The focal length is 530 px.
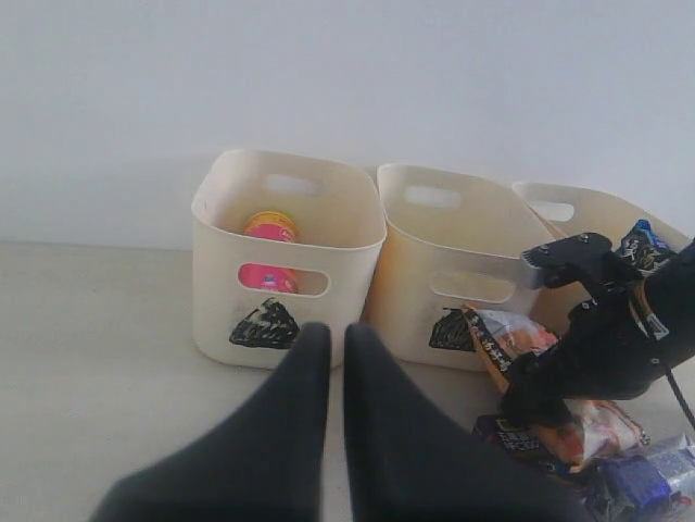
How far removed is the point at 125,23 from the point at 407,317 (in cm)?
41.0

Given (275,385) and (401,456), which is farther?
(275,385)

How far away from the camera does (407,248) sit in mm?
487

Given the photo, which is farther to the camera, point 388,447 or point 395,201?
point 395,201

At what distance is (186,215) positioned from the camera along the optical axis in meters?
0.657

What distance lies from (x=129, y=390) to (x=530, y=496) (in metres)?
0.458

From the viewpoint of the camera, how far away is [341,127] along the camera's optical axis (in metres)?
0.640

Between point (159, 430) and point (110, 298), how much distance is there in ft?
0.640

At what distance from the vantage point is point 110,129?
1.955 ft

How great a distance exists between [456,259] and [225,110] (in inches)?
12.31

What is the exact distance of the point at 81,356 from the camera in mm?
478

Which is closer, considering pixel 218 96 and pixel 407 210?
pixel 218 96

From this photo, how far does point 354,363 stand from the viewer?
0.096 m

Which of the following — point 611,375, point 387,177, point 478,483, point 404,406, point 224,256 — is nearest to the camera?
point 478,483

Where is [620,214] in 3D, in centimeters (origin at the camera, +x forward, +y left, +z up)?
(70.7, -36.2, 2.9)

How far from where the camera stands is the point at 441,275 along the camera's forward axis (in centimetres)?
49.8

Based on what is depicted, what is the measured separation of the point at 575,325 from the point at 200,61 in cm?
44.9

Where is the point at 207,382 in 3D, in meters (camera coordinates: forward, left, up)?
(0.473, 0.120, -0.128)

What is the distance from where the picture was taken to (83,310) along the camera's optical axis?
53.5cm

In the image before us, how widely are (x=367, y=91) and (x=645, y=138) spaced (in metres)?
0.381

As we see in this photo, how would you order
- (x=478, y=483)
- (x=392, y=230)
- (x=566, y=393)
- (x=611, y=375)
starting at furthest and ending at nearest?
(x=392, y=230)
(x=566, y=393)
(x=611, y=375)
(x=478, y=483)

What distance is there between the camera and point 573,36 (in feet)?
2.039

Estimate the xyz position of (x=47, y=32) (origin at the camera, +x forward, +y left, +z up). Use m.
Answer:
(0.542, 0.299, 0.205)
